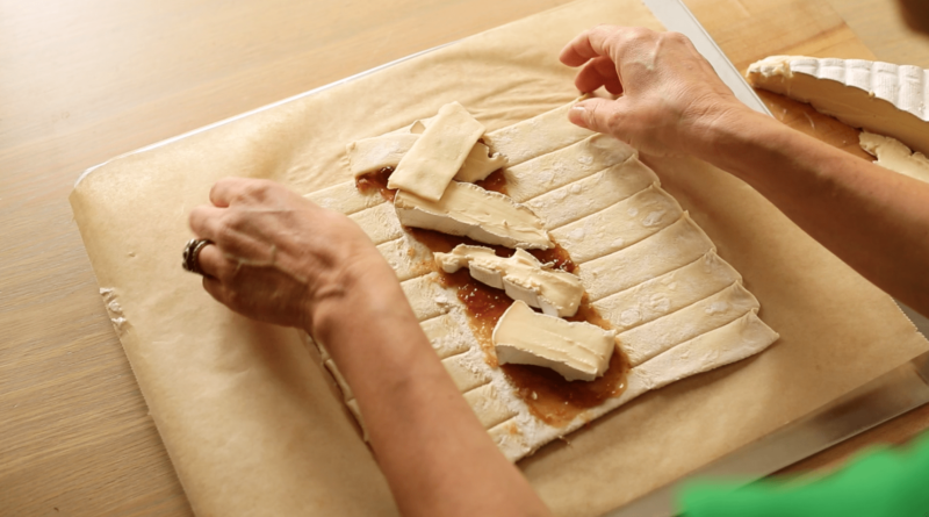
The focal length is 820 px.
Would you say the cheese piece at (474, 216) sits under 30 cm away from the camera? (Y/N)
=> N
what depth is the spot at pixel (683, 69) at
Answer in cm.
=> 44.1 cm
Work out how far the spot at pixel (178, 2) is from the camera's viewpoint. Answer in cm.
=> 55.0 cm
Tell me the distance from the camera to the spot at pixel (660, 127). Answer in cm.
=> 44.3 cm
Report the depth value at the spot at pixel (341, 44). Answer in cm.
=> 53.4 cm
